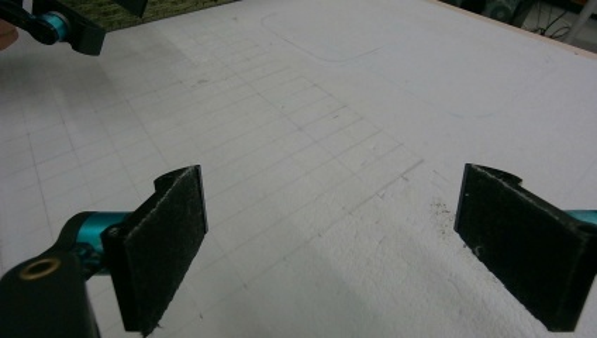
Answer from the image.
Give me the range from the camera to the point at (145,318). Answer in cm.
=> Around 6.4 cm.
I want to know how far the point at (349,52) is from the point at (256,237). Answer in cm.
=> Around 23.0 cm.
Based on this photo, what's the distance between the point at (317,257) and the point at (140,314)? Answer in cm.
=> Around 11.0 cm.
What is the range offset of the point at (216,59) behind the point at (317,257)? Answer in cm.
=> Around 14.3 cm.
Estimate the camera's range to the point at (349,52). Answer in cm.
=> Around 31.8 cm.
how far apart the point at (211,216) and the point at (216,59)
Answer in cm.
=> Around 18.9 cm.
